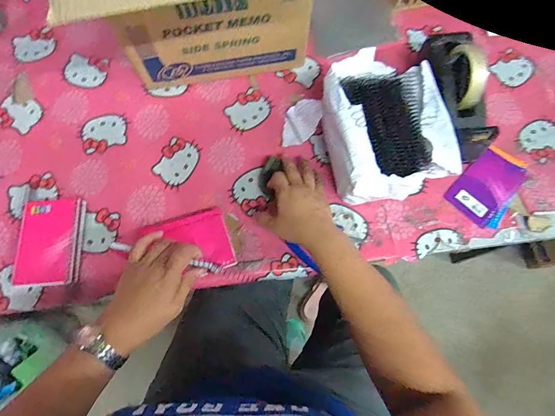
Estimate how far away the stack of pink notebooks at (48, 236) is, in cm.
52.0
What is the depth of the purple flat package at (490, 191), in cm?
55.5
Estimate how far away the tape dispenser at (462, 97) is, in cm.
55.1
